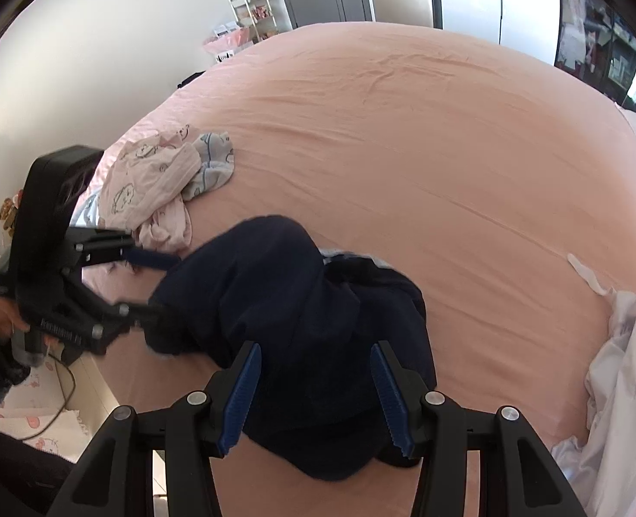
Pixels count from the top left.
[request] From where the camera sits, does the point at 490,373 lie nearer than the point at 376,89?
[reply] Yep.
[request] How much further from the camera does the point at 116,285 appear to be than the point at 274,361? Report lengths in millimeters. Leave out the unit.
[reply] 125
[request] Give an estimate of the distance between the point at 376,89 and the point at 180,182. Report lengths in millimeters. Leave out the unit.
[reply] 365
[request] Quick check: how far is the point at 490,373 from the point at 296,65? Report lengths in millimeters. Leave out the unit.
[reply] 724
